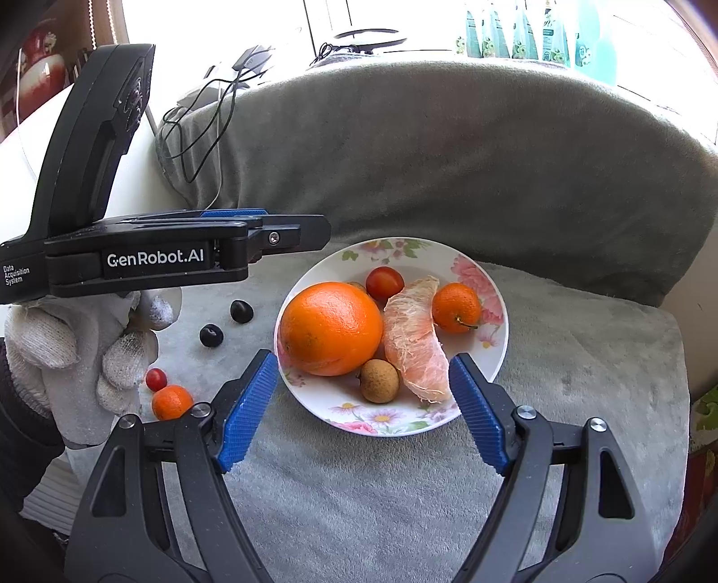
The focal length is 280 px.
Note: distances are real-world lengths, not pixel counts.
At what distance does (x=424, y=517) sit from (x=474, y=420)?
10.3 cm

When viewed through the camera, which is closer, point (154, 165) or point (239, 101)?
point (239, 101)

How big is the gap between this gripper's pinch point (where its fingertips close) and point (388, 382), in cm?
4.7

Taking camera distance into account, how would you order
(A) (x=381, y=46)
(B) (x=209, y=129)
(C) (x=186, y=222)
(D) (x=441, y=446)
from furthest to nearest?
(A) (x=381, y=46)
(B) (x=209, y=129)
(D) (x=441, y=446)
(C) (x=186, y=222)

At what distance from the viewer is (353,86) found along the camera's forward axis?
0.676 feet

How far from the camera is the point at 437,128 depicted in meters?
0.205

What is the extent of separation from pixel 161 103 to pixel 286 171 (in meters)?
0.364

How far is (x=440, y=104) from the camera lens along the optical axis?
0.187m

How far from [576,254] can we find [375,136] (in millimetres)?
224

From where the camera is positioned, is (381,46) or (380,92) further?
(381,46)

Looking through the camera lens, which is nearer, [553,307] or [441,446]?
[441,446]

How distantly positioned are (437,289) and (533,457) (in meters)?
0.182

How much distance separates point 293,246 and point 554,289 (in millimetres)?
233

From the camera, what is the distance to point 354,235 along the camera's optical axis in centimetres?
33.1

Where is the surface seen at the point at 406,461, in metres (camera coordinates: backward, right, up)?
(-0.148, 0.030, -0.113)

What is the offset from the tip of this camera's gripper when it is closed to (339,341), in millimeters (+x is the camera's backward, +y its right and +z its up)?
(-32, -13, 3)

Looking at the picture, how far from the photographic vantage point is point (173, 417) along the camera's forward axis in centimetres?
17.1

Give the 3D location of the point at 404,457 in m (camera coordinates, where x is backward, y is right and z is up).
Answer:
(-0.151, 0.029, -0.111)

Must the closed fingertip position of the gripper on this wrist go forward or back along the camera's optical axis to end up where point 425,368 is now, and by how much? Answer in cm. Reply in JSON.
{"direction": "forward", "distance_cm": 3.3}

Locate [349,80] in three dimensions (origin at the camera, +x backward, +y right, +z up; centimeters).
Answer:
(-20.3, -0.9, 18.6)

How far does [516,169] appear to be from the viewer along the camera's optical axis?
7.58 inches

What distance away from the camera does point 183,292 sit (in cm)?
30.4

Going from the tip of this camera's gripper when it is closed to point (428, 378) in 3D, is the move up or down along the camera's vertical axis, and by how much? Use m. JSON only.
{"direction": "down", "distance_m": 0.021}

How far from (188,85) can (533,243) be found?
0.657m

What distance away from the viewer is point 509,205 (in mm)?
218

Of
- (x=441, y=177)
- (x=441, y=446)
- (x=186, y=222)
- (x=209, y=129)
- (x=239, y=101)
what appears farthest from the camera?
(x=209, y=129)

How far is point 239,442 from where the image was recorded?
0.222 ft
